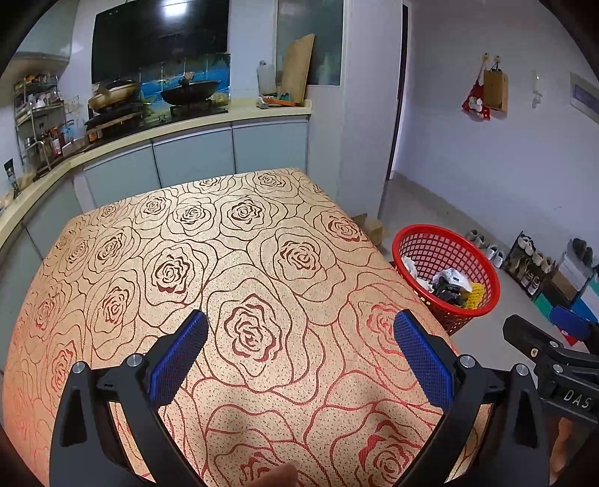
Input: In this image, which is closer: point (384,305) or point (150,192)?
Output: Point (384,305) is closest.
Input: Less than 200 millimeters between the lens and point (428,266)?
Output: no
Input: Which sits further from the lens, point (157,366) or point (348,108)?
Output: I think point (348,108).
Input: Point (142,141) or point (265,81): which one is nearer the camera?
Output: Should be point (142,141).
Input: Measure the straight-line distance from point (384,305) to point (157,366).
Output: That's roughly 235 millimeters.
